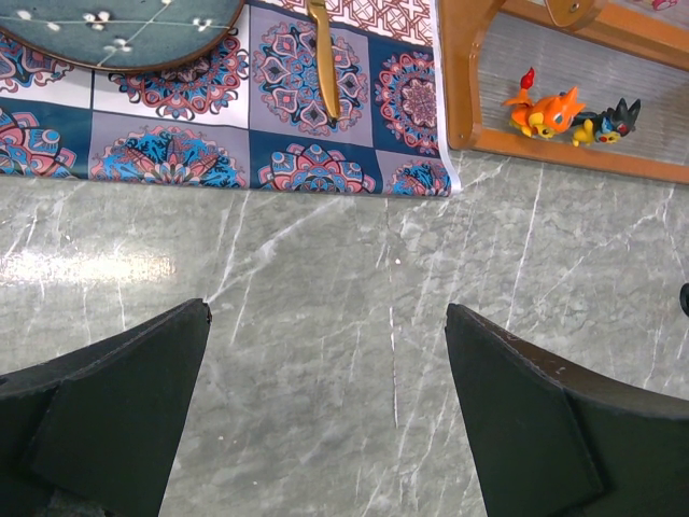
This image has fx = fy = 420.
the orange creature seen at (549, 108) or the point at (506, 362) farther away: orange creature seen at (549, 108)
the point at (31, 355) or the point at (472, 119) farther away: point at (472, 119)
the point at (51, 105) or the point at (580, 169) farther away: point at (580, 169)
the point at (588, 309) or the point at (291, 463) farther away: point at (588, 309)
spatial distance the orange creature seen at (549, 108) to the point at (588, 309) (centimetres): 23
Euclidean distance the point at (31, 355) to the point at (291, 463) (centimetres): 20
